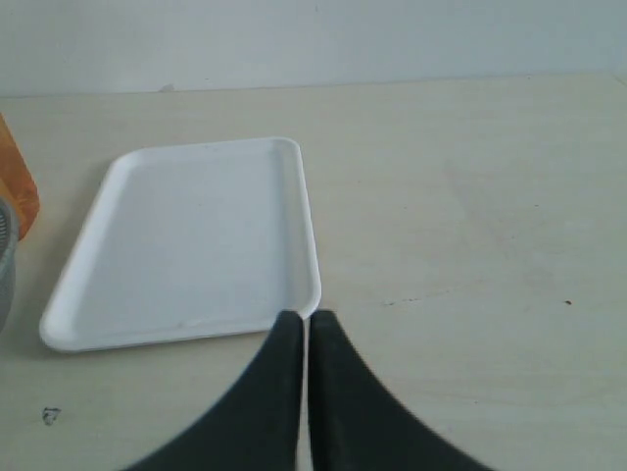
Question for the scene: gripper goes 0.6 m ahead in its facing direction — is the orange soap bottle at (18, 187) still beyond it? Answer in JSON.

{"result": false}

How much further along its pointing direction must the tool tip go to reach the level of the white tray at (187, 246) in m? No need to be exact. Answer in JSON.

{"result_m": 0.27}

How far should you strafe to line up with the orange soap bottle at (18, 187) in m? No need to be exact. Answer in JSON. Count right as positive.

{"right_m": -0.25}

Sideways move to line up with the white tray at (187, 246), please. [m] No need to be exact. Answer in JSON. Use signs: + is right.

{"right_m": -0.10}

